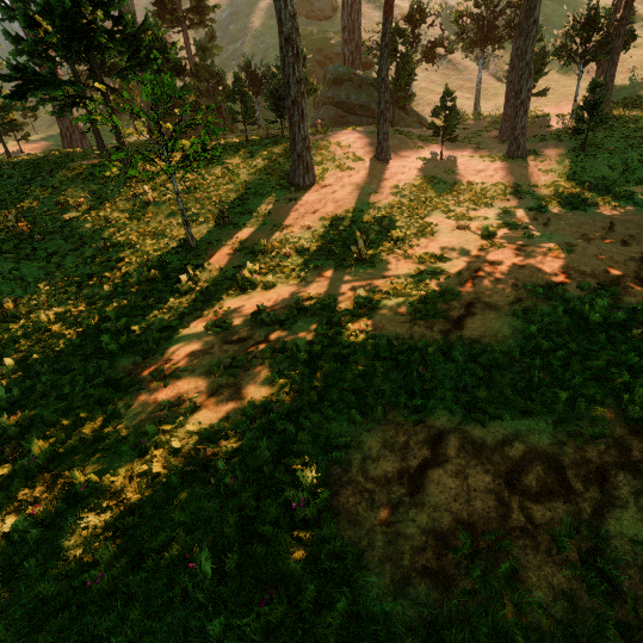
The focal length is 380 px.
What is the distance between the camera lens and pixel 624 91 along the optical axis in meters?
29.0

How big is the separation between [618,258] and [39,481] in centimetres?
1381

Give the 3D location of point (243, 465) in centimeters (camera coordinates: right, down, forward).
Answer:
(-117, 221, 594)

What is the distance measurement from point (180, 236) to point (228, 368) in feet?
27.5

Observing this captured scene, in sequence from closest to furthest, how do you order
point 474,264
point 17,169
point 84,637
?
point 84,637 < point 474,264 < point 17,169

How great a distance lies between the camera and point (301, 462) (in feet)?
18.7

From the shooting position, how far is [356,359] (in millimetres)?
7613

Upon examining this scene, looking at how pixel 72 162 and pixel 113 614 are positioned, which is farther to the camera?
pixel 72 162

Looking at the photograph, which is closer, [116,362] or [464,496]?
[464,496]

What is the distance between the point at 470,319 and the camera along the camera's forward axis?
8.46m

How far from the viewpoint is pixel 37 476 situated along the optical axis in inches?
250

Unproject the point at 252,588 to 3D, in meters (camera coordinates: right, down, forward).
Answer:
(-0.78, 3.06, 4.46)

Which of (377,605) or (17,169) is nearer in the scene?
(377,605)

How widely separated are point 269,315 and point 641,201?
672 inches

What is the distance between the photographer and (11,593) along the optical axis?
4846 millimetres

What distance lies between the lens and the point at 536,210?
15.6 meters

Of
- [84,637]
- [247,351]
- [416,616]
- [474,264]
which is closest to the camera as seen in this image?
[416,616]

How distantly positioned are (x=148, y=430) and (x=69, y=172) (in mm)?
17679

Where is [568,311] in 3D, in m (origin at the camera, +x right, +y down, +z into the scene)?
(5.34, -0.21, 8.00)

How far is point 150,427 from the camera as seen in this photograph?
258 inches

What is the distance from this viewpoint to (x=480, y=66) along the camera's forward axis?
104 feet

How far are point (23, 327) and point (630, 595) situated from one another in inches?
545

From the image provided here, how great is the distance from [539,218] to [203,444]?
1481 cm
